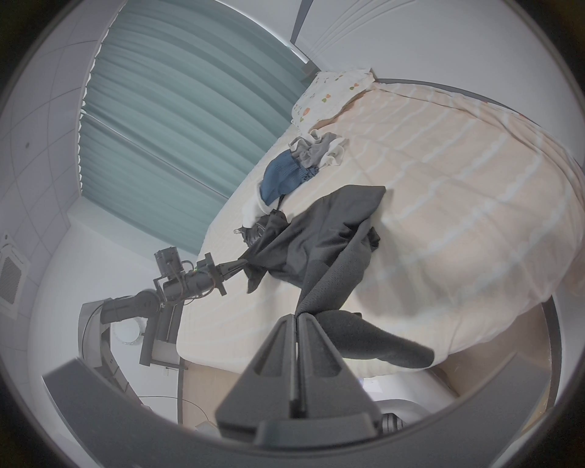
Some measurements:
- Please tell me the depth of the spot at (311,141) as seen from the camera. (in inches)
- About 19.8 inches.
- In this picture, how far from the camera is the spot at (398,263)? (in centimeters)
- Roughly 20.6 centimeters.
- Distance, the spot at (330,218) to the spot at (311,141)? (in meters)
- My estimate is 0.374 meters.
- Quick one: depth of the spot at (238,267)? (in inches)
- Estimated at 14.9 inches.
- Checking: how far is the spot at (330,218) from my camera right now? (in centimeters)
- Roughly 27.8 centimeters.
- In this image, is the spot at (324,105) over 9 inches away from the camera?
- yes
